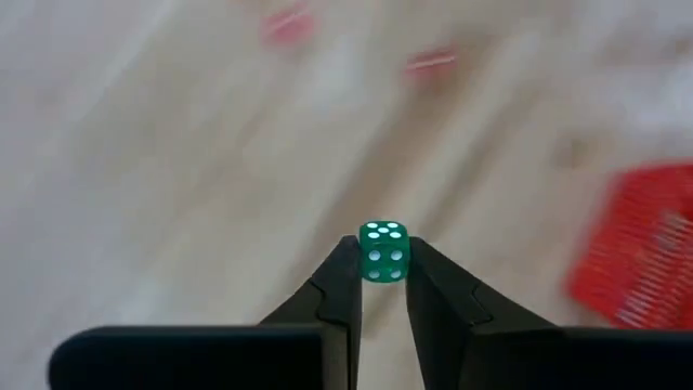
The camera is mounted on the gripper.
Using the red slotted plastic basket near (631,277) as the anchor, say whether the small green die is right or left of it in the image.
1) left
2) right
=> 1
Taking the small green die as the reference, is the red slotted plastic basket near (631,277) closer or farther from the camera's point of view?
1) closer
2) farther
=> 2
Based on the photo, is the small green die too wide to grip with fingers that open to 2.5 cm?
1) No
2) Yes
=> 1
